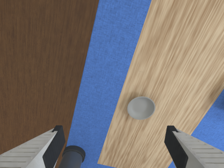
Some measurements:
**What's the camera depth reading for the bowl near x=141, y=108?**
0.392 m

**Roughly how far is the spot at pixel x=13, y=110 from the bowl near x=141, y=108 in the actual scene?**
1.548 m

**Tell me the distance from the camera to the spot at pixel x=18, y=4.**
0.944 m

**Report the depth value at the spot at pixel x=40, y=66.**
1.133 m

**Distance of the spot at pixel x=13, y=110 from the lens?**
1.356 m

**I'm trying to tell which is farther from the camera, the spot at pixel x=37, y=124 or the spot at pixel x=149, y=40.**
the spot at pixel x=37, y=124

